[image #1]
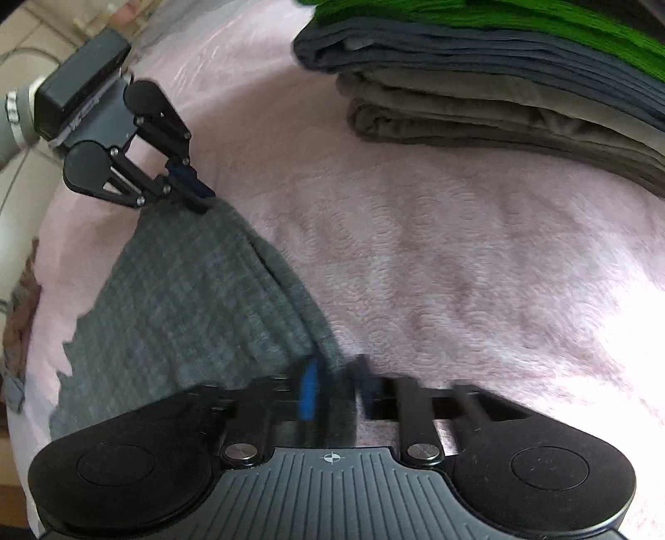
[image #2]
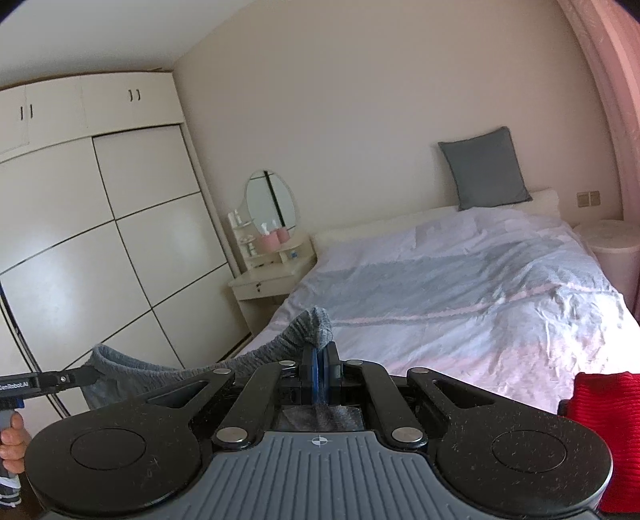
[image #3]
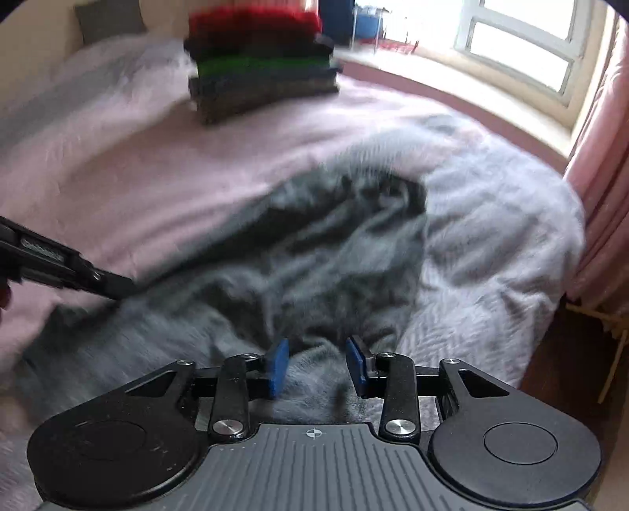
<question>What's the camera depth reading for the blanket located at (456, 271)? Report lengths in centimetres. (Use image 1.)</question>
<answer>Approximately 15.1 cm.</answer>
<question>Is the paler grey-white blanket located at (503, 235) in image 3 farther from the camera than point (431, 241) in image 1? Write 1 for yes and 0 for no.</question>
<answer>1</answer>
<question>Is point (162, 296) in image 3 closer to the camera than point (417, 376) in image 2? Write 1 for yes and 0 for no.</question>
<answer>0</answer>
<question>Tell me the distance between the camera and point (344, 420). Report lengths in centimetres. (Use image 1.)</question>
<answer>Approximately 13.4 cm.</answer>
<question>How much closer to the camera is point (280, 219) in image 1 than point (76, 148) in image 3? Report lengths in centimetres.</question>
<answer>19.4 cm.</answer>
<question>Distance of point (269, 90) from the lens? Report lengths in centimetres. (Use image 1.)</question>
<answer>Approximately 29.8 cm.</answer>
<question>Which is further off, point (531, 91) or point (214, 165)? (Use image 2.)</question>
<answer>Point (214, 165).</answer>
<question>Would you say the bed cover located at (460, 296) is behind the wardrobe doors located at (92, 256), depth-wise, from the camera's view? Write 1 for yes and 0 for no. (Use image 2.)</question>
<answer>0</answer>
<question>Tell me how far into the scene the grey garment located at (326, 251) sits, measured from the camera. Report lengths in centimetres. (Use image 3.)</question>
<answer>Approximately 22.8 cm.</answer>
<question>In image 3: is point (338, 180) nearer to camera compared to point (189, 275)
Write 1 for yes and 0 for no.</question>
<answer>0</answer>
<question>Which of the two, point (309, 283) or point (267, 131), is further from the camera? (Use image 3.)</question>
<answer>Point (267, 131).</answer>
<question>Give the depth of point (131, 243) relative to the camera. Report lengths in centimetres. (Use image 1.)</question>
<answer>Approximately 29.3 cm.</answer>
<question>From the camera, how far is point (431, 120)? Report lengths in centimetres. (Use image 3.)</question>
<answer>Approximately 42.7 cm.</answer>
